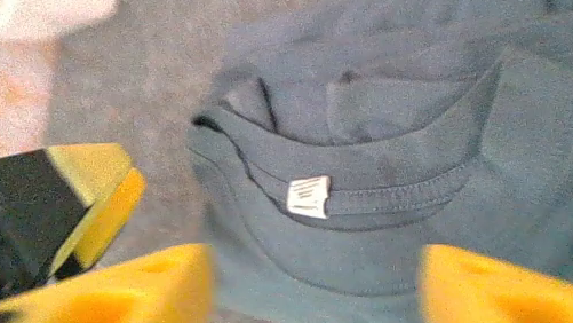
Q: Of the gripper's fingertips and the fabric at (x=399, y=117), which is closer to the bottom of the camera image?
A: the gripper's fingertips
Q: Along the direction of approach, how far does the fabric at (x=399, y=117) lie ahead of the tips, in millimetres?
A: roughly 104 millimetres
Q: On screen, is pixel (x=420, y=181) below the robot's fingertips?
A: no
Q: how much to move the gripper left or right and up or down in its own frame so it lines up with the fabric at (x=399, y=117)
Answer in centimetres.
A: right 4 centimetres and down 2 centimetres
